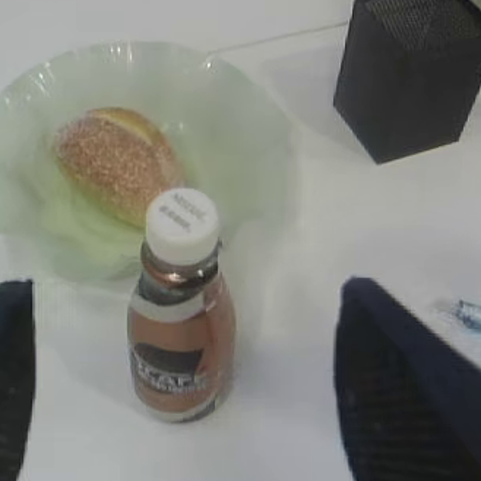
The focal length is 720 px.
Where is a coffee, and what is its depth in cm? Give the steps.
Position in the image: (182, 313)
Endpoints: (127, 309), (232, 300)
Size in the image = sqrt((232 - 127)**2 + (309 - 300)**2) = 105 px
Physical size ~ 5.1 cm
Depth = focal length * physical size / size in the image = 720 * 5.1 / 105 = 35.0 cm
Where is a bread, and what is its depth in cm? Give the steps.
Position in the image: (116, 167)
Endpoints: (84, 195), (153, 126)
Size in the image = sqrt((153 - 84)**2 + (195 - 126)**2) = 98 px
Physical size ~ 6.6 cm
Depth = focal length * physical size / size in the image = 720 * 6.6 / 98 = 48.5 cm
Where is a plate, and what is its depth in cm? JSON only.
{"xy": [247, 127], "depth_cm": 51.6}
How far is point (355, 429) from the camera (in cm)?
10.9
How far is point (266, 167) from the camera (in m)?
0.486
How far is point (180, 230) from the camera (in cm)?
30.2
